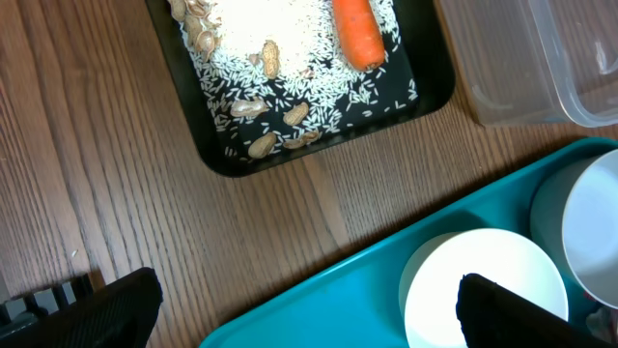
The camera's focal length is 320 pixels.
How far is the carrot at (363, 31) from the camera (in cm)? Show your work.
Physical span ≈ 3.0 cm
Edges: (339, 38), (379, 27)
Span in pixels = √((379 - 339)² + (38 - 27)²) = 41 px
Depth = focal length · physical span / span in pixels = 320 · 3.0 / 41 = 23.4 cm
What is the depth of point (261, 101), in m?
0.244
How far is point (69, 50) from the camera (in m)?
0.238
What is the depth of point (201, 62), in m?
0.243
